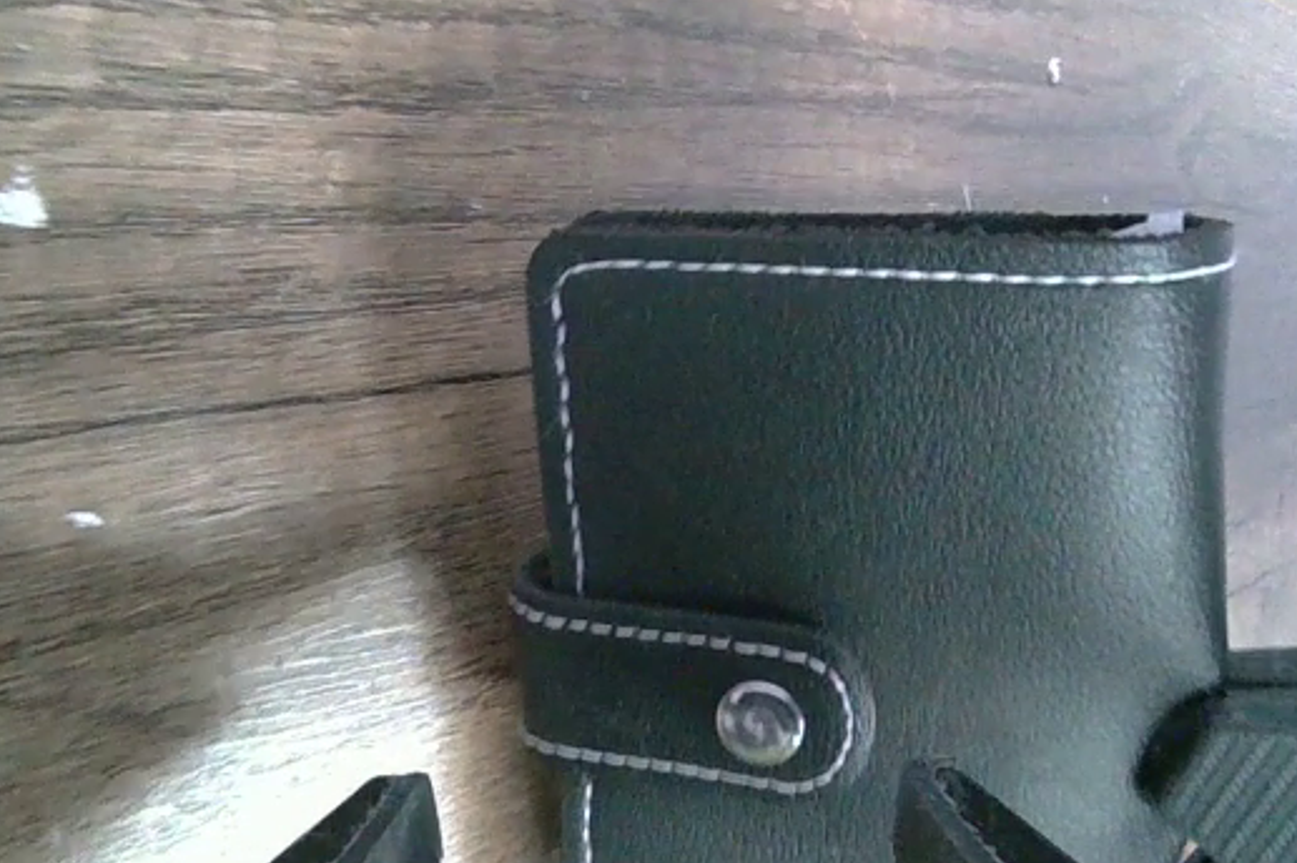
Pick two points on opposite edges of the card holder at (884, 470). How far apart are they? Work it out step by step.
Physical size ~ 7.6 cm
Edge pixels: (522, 635), (1224, 644)
Size in pixels = sqrt((1224 - 522)**2 + (644 - 635)**2) = 702 px
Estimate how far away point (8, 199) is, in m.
0.09
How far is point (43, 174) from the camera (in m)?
0.09
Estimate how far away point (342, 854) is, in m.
0.07
